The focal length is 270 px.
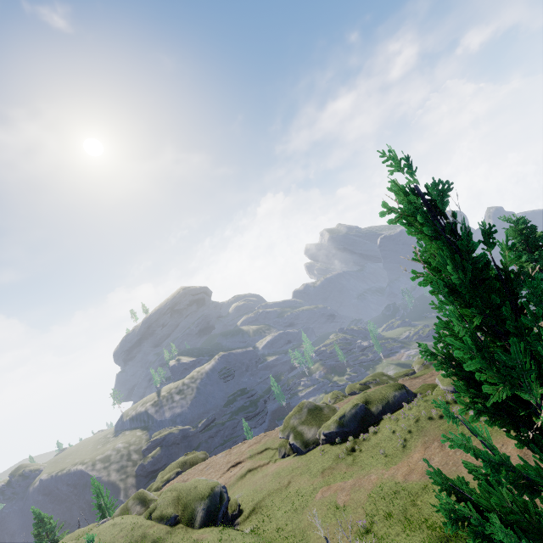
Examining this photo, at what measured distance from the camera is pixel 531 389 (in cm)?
272

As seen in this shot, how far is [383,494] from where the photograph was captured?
21422 mm

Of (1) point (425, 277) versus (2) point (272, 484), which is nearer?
(1) point (425, 277)

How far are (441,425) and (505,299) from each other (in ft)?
93.6

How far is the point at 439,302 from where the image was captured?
290cm

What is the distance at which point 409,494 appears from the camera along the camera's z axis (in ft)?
65.6

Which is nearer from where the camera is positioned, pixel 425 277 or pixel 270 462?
pixel 425 277

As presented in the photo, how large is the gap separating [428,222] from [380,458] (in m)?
30.6

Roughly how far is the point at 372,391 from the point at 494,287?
36.3 meters

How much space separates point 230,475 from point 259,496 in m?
14.6

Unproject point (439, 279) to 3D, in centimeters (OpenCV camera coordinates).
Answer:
(184, 9, 296)

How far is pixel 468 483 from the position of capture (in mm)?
4129

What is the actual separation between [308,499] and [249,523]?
8.46 meters

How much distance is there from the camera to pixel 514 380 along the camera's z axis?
8.89 ft

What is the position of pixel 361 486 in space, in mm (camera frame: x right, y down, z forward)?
(7882, 18938, 23906)

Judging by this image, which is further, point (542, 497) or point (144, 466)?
point (144, 466)

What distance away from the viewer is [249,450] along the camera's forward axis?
2098 inches

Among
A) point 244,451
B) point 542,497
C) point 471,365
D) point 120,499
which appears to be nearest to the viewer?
point 471,365

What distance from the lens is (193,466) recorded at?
58375 millimetres

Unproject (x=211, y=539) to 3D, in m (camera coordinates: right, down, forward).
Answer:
(-5.54, 24.79, 25.14)

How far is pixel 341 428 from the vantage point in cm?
3331

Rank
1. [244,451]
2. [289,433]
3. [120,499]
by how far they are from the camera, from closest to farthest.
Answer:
[289,433] → [244,451] → [120,499]

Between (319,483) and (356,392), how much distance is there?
32.9 meters
